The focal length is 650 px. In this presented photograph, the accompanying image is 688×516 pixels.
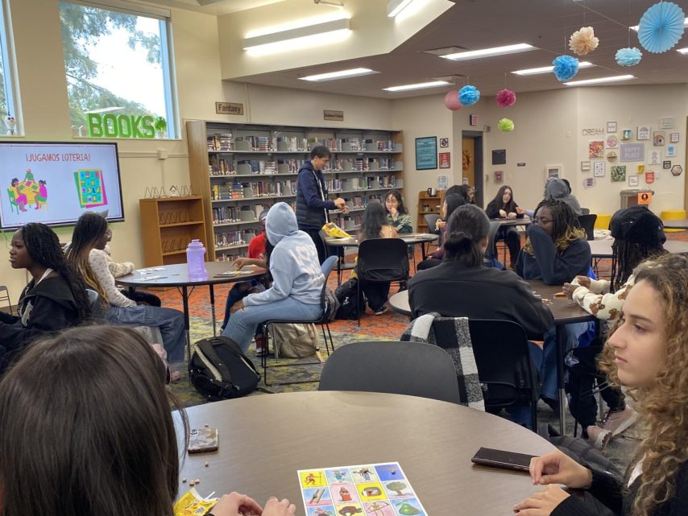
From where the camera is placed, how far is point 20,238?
3250 mm

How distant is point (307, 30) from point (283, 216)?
5318 millimetres

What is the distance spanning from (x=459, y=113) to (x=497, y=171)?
1.79 meters

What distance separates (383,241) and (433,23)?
2820 mm

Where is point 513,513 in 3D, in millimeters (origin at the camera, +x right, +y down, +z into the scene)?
(339, 513, 1295)

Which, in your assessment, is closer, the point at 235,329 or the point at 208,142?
the point at 235,329

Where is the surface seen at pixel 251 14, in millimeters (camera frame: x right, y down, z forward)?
(-1337, -3517, 9548)

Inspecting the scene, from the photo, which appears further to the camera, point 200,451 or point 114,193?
point 114,193

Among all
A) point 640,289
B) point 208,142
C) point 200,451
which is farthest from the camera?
point 208,142

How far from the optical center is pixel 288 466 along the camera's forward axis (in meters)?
1.53

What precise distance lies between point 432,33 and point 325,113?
4218mm

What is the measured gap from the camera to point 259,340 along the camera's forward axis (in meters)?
5.22

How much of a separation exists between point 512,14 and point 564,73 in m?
0.97

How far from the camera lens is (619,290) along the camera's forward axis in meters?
3.21

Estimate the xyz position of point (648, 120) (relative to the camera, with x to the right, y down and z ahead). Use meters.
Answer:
(6.38, -2.87, 13.96)

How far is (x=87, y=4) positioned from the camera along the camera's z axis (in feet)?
27.1

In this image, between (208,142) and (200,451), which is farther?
(208,142)

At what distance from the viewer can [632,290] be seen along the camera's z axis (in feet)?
4.48

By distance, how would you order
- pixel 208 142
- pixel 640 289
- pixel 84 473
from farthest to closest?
pixel 208 142 → pixel 640 289 → pixel 84 473

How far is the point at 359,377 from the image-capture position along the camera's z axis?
2.23 metres

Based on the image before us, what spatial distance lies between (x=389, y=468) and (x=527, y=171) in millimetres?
13286

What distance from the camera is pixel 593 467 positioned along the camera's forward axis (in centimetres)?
152

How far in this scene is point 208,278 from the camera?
4.57 meters
